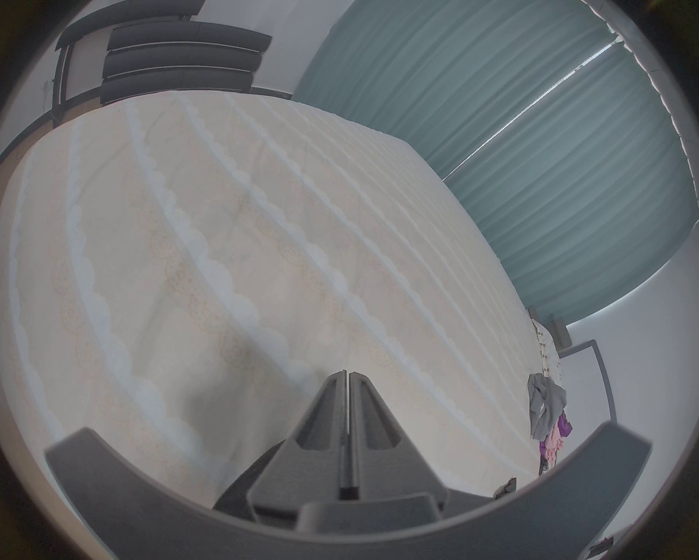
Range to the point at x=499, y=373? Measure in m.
The depth is 0.30 meters.
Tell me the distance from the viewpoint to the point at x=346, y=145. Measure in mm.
348 millimeters.
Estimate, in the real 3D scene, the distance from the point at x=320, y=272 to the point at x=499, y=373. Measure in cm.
Straight line: 42 centimeters.
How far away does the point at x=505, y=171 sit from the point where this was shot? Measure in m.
That's 0.97 meters.
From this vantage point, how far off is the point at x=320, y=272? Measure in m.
0.16 meters, roughly.
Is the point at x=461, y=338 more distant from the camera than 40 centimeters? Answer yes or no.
No
